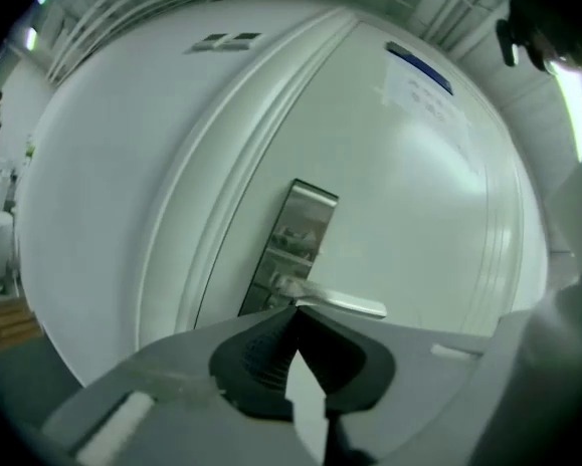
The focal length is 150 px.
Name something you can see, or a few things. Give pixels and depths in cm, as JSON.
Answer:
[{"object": "lever", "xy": [344, 305], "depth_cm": 14.9}]

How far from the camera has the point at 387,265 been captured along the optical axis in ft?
0.70

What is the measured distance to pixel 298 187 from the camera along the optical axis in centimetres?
19.9

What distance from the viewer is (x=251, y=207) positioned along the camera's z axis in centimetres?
19.9

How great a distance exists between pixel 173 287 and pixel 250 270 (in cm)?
11.8

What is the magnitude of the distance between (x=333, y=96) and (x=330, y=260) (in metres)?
0.29

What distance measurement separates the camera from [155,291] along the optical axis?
169 mm

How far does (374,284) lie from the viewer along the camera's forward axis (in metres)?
0.21

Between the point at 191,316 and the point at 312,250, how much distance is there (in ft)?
0.67

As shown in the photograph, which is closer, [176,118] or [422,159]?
[176,118]

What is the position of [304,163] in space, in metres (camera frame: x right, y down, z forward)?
(0.019, -0.101, 0.206)

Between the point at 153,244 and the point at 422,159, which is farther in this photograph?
the point at 422,159

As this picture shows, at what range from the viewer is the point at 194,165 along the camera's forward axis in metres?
0.17

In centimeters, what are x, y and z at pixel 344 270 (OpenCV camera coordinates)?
(7.6, 5.5, 20.9)

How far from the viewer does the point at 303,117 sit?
8.16 inches

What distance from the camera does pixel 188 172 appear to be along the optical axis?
0.561 feet

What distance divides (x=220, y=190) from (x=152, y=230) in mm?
112
